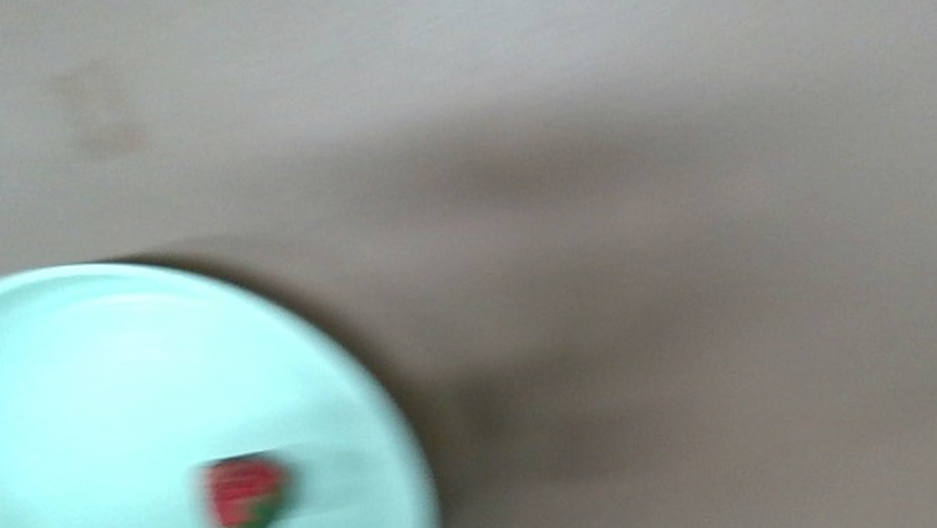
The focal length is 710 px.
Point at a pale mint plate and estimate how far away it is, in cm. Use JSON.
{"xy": [90, 388], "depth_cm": 26.1}
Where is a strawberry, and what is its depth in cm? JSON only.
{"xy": [246, 485], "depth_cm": 26.0}
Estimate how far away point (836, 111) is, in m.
0.23
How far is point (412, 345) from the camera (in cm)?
26.1
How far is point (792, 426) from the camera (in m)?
0.27
